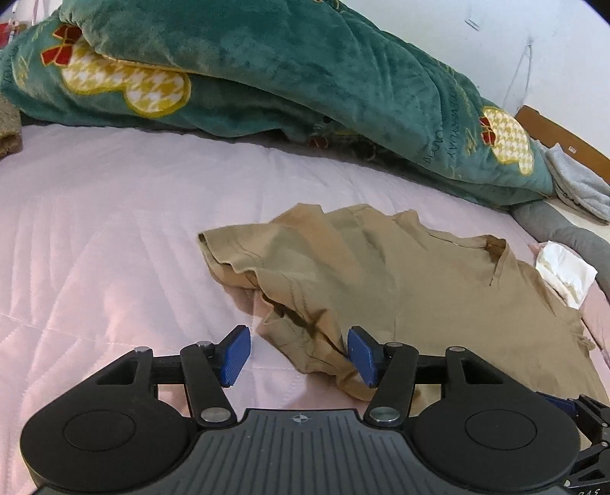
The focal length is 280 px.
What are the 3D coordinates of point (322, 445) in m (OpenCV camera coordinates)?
(0.004, 0.039, 0.050)

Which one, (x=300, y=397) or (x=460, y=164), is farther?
(x=460, y=164)

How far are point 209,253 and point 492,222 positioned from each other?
672 mm

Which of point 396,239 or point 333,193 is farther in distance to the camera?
point 333,193

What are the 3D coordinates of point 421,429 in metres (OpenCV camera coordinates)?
(0.027, 0.038, 0.052)

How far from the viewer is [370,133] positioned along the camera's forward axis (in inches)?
16.69

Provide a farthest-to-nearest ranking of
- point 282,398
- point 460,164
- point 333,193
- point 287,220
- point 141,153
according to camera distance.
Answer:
point 460,164 > point 333,193 > point 141,153 > point 287,220 > point 282,398

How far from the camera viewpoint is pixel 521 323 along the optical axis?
27.6 cm

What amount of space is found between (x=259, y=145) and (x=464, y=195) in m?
0.52

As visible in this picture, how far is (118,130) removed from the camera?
31.0 cm

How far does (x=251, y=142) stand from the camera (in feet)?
1.31

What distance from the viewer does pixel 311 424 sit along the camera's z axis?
0.06 m

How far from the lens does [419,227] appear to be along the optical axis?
349 millimetres

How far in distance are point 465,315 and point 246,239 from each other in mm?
221

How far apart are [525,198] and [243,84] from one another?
87.1 cm

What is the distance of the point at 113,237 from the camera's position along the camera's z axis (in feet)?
0.59

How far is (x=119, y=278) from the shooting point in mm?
157

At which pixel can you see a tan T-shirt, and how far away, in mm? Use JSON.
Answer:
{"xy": [400, 281], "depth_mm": 252}
